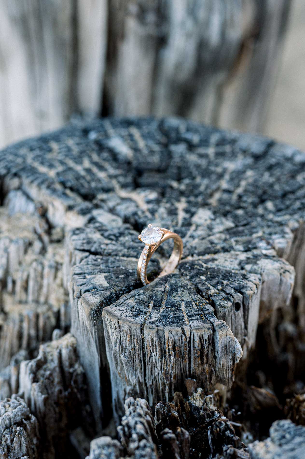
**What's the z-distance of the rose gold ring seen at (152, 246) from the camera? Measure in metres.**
~0.228 metres

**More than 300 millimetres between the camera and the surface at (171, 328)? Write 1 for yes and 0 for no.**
0

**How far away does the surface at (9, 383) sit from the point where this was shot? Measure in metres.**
~0.245 metres

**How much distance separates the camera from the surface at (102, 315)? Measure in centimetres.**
~21.4 centimetres

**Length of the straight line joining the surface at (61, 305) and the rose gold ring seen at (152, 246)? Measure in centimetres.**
~5.4 centimetres

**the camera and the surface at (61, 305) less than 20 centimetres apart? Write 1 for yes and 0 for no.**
0

